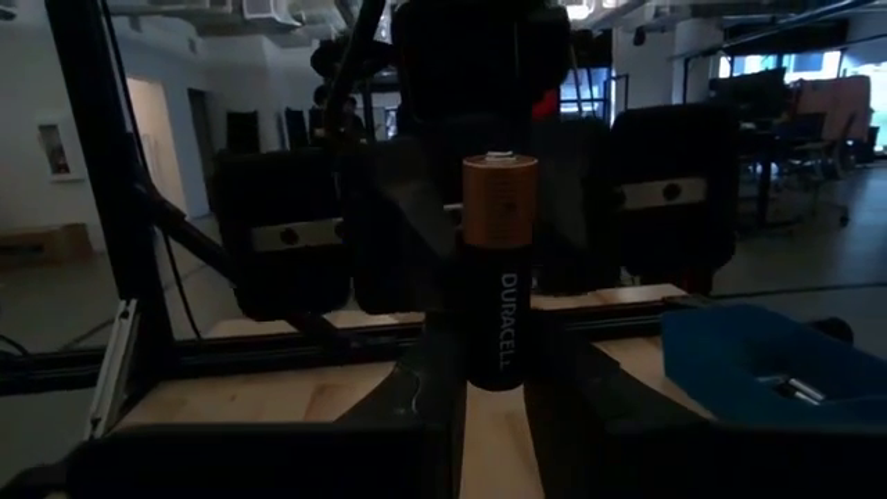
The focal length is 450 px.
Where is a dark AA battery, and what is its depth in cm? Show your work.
Location: (501, 172)
Edges: (466, 271), (530, 271)
Apparent size = 530 - 466 = 64 px
Real size: about 1.3 cm
Distance = focal length * real size / apparent size = 450 * 1.3 / 64 = 9.1 cm
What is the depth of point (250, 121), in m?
5.206
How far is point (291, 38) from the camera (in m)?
5.085
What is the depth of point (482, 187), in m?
0.088
